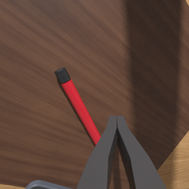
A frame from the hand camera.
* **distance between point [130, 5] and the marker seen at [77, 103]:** 11.6 cm
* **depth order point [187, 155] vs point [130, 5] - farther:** point [187, 155]
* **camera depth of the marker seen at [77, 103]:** 13.9 cm
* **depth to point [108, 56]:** 14.0 cm
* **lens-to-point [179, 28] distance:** 14.7 cm
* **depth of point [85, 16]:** 12.3 cm
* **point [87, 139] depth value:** 17.2 cm
